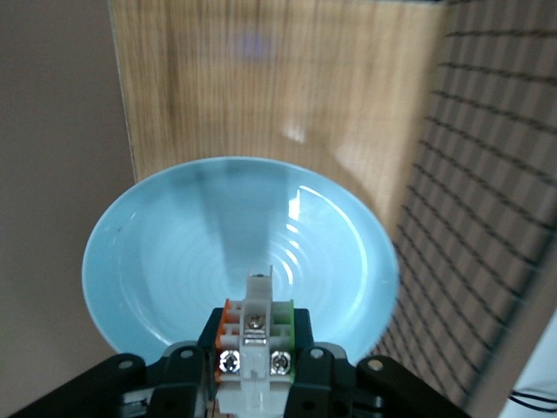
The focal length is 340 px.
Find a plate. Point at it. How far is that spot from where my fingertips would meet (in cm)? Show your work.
Where the fingertips would meet: at (260, 340), depth ≈ 16.4 cm
Plate: at (172, 250), depth ≈ 20.4 cm
Forward = object depth − fingertip depth = 20.4 − 16.4 = 4.0 cm
Right of the fingertips ≈ -5.5 cm
Down from the fingertips ≈ -3.9 cm
Straight-line distance = √(forward² + right² + down²) = √(4.0² + (-5.5)² + (-3.9)²) = 7.8 cm
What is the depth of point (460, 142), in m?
0.151
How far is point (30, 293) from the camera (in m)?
0.416
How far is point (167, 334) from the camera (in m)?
0.237
